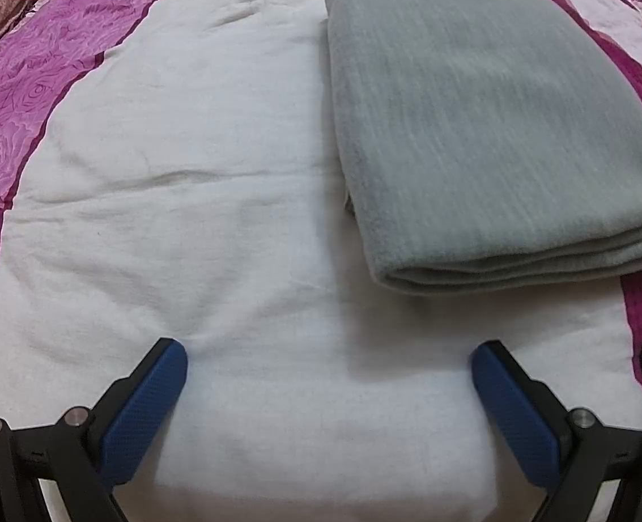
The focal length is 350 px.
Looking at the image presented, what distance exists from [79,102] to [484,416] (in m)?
0.26

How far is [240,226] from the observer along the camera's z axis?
111 millimetres

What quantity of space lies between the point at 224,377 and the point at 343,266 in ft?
0.15

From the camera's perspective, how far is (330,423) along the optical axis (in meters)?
0.08

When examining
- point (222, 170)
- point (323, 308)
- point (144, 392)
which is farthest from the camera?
point (222, 170)

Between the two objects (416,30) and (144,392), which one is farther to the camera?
(416,30)

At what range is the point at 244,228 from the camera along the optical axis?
111 millimetres

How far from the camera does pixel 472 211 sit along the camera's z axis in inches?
2.98

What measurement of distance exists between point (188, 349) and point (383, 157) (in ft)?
0.25

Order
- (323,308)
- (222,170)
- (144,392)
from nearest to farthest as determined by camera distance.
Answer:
1. (144,392)
2. (323,308)
3. (222,170)

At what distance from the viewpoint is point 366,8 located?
0.359ft

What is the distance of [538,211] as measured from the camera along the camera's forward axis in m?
0.08

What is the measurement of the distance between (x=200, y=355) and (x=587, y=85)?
17.3 cm

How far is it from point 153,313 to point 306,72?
12.4 centimetres

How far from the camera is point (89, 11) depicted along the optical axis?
28.2cm

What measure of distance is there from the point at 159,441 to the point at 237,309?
46 millimetres

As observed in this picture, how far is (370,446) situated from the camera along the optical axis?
0.08 meters

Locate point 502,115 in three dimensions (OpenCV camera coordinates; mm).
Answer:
(57, -45, 91)

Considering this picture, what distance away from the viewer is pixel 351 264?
104 millimetres

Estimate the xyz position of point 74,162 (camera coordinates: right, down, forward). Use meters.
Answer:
(-0.119, -0.045, 0.131)

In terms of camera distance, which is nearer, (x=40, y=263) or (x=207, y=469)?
(x=207, y=469)

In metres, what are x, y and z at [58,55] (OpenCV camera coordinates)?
(-0.272, -0.204, 0.231)
